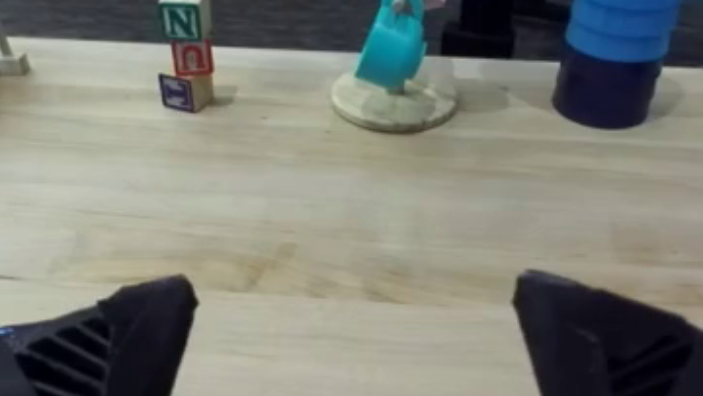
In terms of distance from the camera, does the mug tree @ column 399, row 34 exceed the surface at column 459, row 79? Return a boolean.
false

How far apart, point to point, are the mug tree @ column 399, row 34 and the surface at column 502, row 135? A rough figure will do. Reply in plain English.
Somewhere around 114 mm.

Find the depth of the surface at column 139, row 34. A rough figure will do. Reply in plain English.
It's 2712 mm away.

